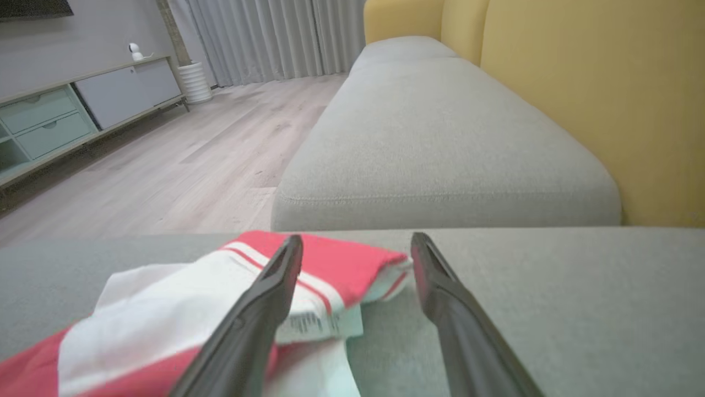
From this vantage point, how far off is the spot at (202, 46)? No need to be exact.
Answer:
325 cm
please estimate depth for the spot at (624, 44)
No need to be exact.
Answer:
39 cm
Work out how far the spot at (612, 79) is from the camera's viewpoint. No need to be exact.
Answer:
42 cm
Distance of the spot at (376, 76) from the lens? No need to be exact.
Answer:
95 cm
